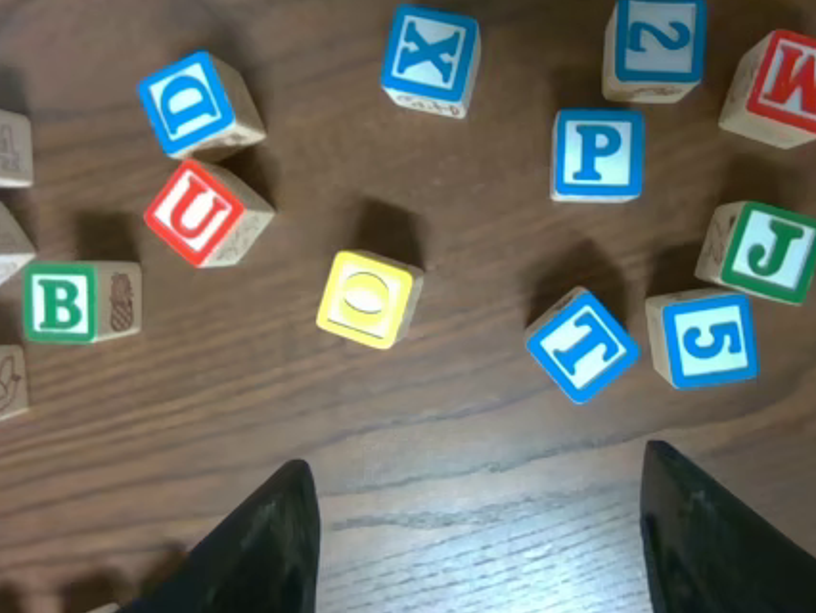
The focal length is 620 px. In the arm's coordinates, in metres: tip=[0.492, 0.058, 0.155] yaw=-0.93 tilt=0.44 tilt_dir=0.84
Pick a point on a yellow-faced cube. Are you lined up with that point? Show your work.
Yellow-faced cube: at (374, 286)
Spot straight below the gripper: (501, 367)
Offset right in the image: about -0.045 m
Offset up in the image: about 0.032 m
Image right, in the arm's axes = (cos(yaw), sin(yaw)) = (cos(-0.93), sin(-0.93)) = (0.598, -0.802)
Image up, in the arm's axes = (-sin(yaw), cos(yaw)) = (0.802, 0.598)
Move = offset right * image right + offset up * image up = -0.045 * (0.598, -0.802) + 0.032 * (0.802, 0.598) = (-0.001, 0.055) m
Goal = tip + move = (0.492, 0.058) + (-0.001, 0.055) = (0.491, 0.113) m
Length of the move = sqrt((-0.001)^2 + 0.055^2) = 0.055 m
Lined up (within 0.02 m)? 0.055 >= 0.02, so no
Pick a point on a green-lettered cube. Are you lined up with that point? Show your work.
Green-lettered cube: at (761, 253)
Spot straight below the gripper: (501, 367)
Offset right in the image: about 0.091 m
Offset up in the image: about 0.045 m
Image right, in the arm's axes = (cos(yaw), sin(yaw)) = (cos(-0.93), sin(-0.93)) = (0.598, -0.802)
Image up, in the arm's axes = (-sin(yaw), cos(yaw)) = (0.802, 0.598)
Move = offset right * image right + offset up * image up = 0.091 * (0.598, -0.802) + 0.045 * (0.802, 0.598) = (0.091, -0.046) m
Goal = tip + move = (0.492, 0.058) + (0.091, -0.046) = (0.583, 0.012) m
Length of the move = sqrt(0.091^2 + (-0.046)^2) = 0.102 m
Lined up (within 0.02 m)? 0.102 >= 0.02, so no
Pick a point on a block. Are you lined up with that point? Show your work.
Block: at (795, 71)
Spot straight below the gripper: (501, 367)
Offset right in the image: about 0.101 m
Offset up in the image: about 0.107 m
Image right, in the arm's axes = (cos(yaw), sin(yaw)) = (cos(-0.93), sin(-0.93)) = (0.598, -0.802)
Image up, in the arm's axes = (-sin(yaw), cos(yaw)) = (0.802, 0.598)
Move = offset right * image right + offset up * image up = 0.101 * (0.598, -0.802) + 0.107 * (0.802, 0.598) = (0.146, -0.017) m
Goal = tip + move = (0.492, 0.058) + (0.146, -0.017) = (0.638, 0.041) m
Length of the move = sqrt(0.146^2 + (-0.017)^2) = 0.147 m
Lined up (within 0.02 m)? 0.147 >= 0.02, so no
